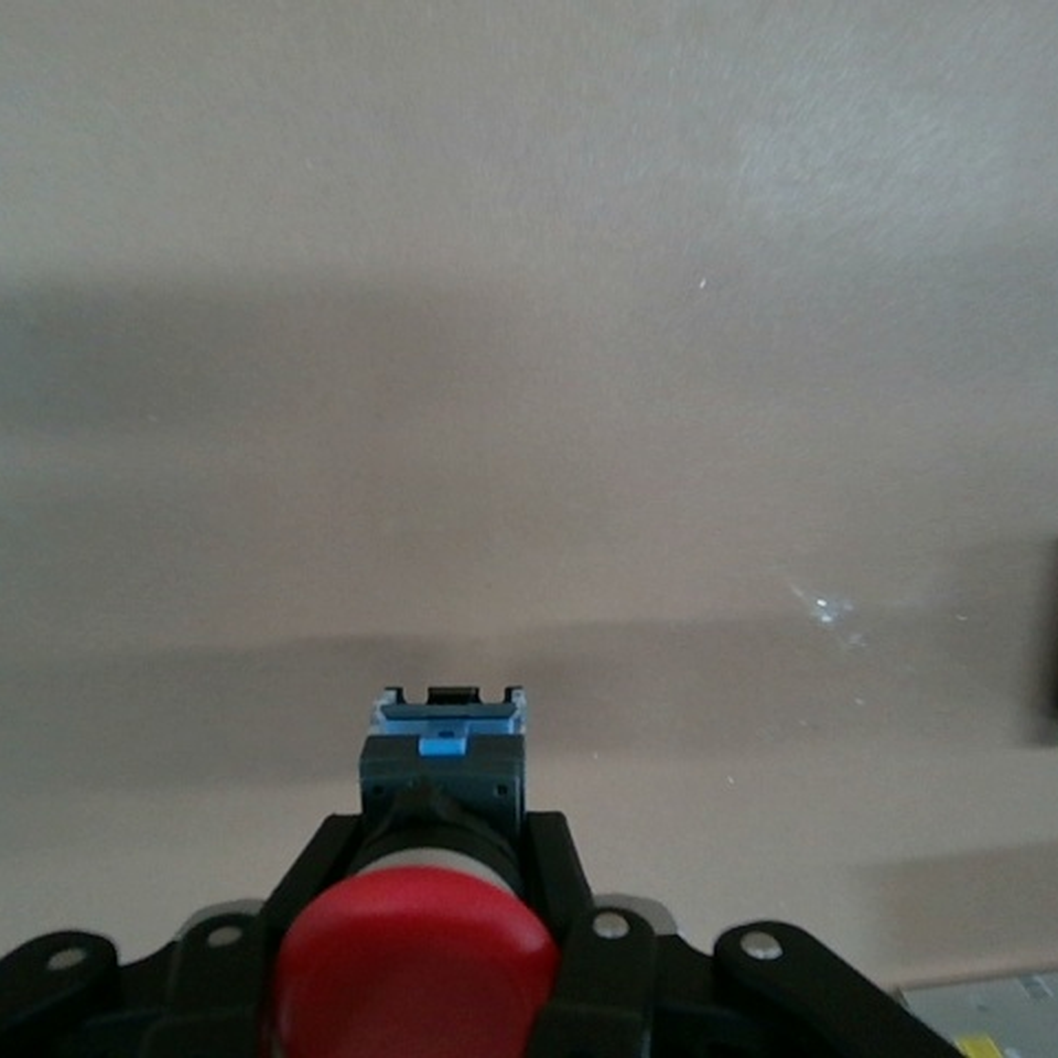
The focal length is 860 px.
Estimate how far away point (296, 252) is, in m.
0.180
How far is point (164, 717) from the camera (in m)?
0.215
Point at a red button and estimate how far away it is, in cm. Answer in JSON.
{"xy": [411, 959], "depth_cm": 10.0}
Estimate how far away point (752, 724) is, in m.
0.224
